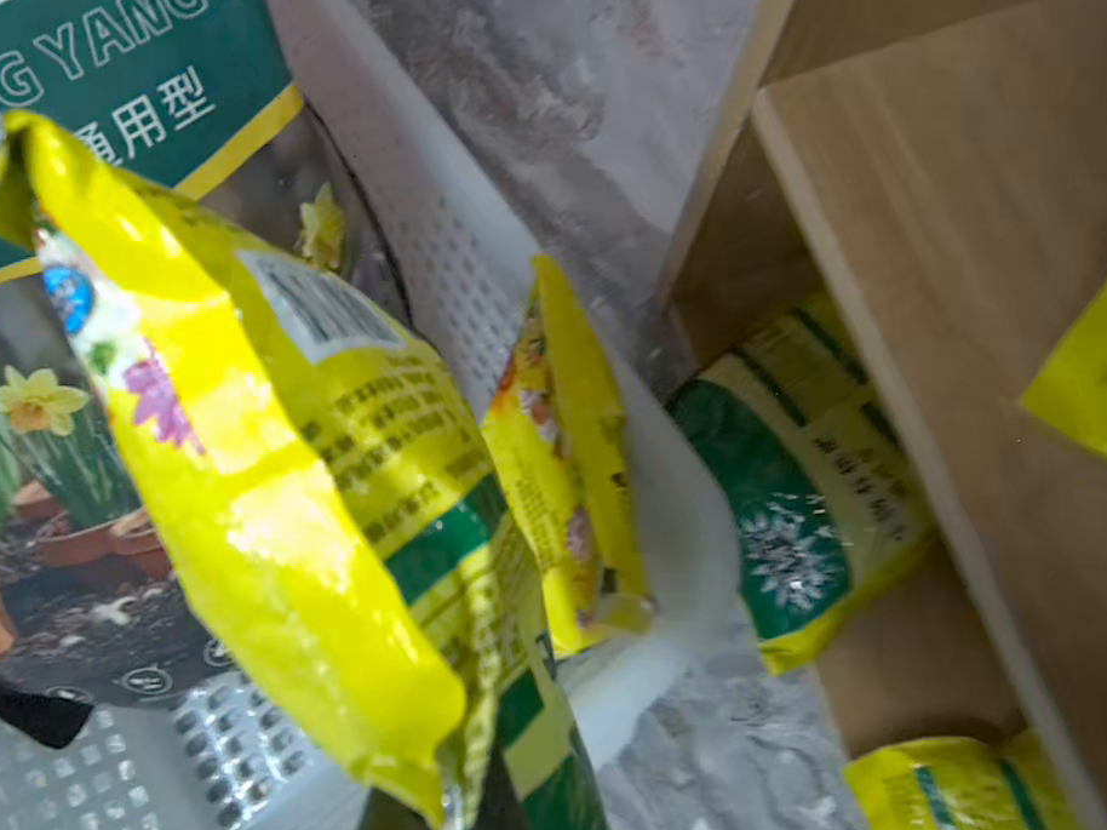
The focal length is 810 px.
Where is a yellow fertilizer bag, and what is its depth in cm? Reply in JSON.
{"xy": [555, 416], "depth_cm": 24.0}
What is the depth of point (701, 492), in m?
0.253
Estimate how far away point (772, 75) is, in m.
0.219
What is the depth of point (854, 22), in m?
0.207
